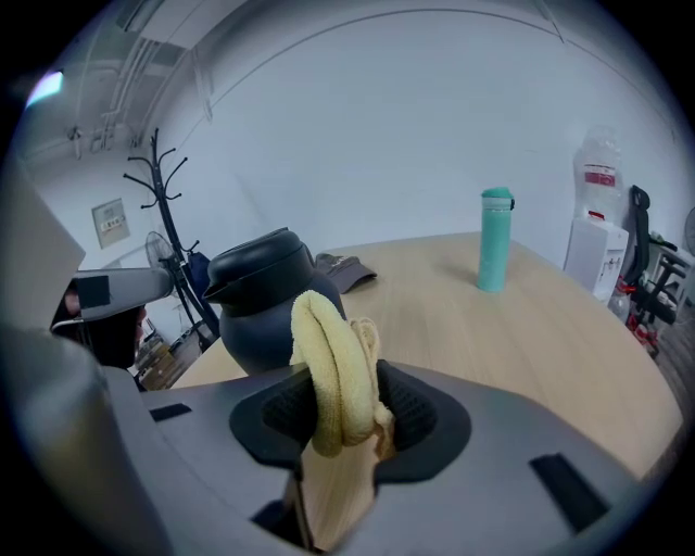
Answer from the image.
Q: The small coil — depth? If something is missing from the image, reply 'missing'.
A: missing
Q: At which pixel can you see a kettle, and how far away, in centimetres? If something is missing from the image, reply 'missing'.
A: (262, 299), 11.8 cm
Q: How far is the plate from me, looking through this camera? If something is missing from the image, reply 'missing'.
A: missing
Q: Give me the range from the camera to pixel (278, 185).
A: Estimated at 95.4 cm.
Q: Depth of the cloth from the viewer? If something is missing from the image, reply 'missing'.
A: 8.9 cm.
